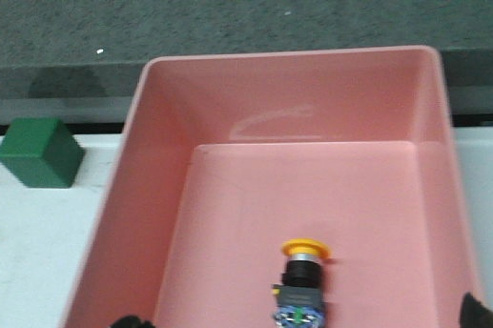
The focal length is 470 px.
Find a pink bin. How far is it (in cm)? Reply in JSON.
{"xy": [252, 152], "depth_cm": 45.7}
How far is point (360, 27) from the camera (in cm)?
41.0
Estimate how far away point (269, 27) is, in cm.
42.2
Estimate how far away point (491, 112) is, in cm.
45.3
